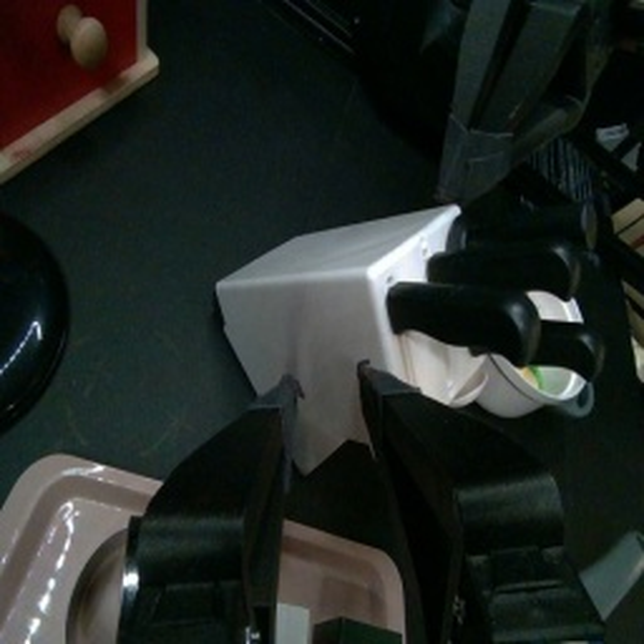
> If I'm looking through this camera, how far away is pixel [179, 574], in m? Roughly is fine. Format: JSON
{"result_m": 0.07}
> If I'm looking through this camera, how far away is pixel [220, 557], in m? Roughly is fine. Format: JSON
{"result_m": 0.07}
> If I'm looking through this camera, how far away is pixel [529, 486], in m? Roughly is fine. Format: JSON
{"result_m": 0.07}
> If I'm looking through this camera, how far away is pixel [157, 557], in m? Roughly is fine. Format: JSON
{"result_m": 0.07}
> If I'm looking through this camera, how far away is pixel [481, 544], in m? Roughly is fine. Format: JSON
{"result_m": 0.07}
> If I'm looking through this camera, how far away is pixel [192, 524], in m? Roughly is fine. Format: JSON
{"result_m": 0.07}
